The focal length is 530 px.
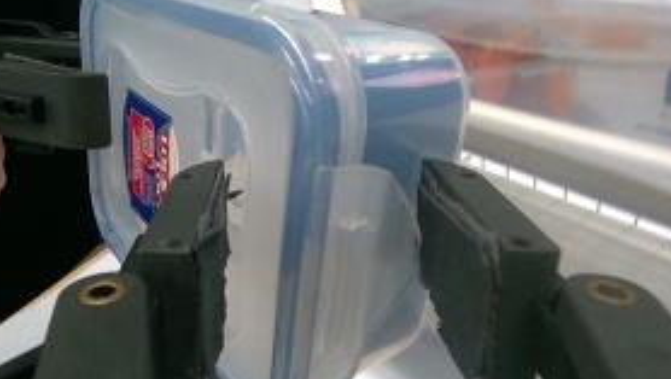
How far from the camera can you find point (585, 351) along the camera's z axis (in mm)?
64

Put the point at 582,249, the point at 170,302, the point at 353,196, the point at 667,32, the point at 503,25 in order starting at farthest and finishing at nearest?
the point at 582,249 → the point at 503,25 → the point at 667,32 → the point at 353,196 → the point at 170,302

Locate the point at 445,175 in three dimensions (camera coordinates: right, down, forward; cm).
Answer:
(1.9, -0.3, 9.4)

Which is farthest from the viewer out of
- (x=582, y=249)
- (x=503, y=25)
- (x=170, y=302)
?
(x=582, y=249)

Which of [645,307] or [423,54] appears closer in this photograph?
[645,307]

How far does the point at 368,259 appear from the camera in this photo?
0.097m

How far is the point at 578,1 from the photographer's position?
162 millimetres

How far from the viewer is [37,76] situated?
0.151 metres

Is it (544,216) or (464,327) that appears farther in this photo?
(544,216)

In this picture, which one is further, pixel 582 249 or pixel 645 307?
pixel 582 249

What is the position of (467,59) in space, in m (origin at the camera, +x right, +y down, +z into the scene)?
(0.051, -0.052, 0.213)

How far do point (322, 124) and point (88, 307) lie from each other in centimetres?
4.3

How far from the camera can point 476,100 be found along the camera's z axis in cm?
22.6

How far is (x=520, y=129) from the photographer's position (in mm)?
213

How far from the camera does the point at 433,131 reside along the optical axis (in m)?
0.099

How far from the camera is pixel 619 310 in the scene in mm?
68

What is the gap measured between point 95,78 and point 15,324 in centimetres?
45.6

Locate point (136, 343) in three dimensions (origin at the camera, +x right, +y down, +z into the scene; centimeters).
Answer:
(-2.1, 1.7, 5.5)

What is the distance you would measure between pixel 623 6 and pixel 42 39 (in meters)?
0.210

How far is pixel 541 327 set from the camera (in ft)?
0.242

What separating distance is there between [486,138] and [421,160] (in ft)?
0.435
